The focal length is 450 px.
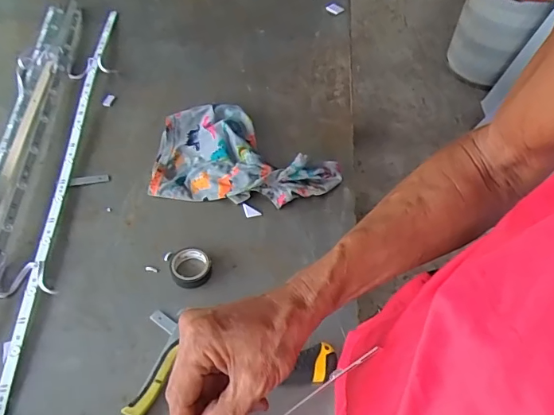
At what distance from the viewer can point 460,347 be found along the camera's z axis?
10.43 inches

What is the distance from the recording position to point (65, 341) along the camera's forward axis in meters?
0.534

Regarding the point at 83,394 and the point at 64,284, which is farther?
the point at 64,284

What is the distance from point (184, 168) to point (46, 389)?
0.361 m

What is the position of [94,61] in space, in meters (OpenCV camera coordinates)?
(-0.346, -0.277, 0.851)

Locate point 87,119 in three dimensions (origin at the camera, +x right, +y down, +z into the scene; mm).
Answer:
(-329, -152, 778)

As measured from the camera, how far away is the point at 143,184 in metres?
0.689

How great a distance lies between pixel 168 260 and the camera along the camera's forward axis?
614 millimetres

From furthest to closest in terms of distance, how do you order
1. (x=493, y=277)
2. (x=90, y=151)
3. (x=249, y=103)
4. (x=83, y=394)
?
1. (x=249, y=103)
2. (x=90, y=151)
3. (x=83, y=394)
4. (x=493, y=277)

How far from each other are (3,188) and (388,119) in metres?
1.689

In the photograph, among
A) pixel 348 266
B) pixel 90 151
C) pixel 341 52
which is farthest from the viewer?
pixel 341 52

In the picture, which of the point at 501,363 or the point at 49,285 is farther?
the point at 49,285

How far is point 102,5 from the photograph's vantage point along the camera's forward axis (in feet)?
3.420

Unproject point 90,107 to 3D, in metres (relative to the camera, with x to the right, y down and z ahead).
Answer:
(-0.328, -0.175, 0.788)

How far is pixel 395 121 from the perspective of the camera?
6.682 feet

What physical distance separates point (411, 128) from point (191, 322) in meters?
1.904

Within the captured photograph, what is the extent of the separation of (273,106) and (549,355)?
26.81 inches

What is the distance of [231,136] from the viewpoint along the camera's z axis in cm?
73.2

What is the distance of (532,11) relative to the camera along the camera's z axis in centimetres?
199.1

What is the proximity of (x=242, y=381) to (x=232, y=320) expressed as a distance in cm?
4.0

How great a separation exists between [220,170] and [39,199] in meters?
0.273

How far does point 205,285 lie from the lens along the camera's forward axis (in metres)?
0.589

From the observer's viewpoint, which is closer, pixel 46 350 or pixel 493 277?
pixel 493 277
